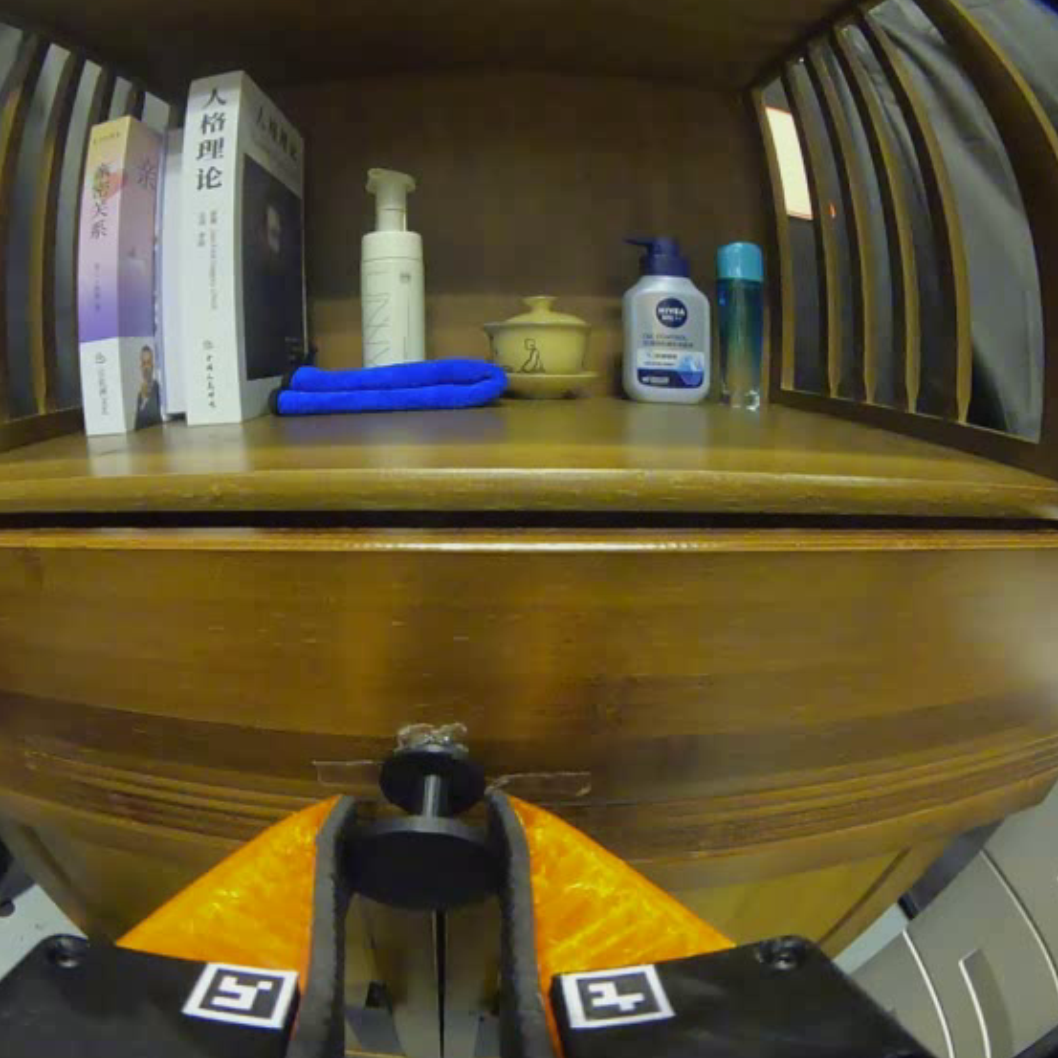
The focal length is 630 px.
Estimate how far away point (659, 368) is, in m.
0.390
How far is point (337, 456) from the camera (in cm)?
21.3
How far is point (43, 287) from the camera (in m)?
0.299
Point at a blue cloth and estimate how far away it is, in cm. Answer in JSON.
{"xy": [435, 385], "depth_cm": 35.2}
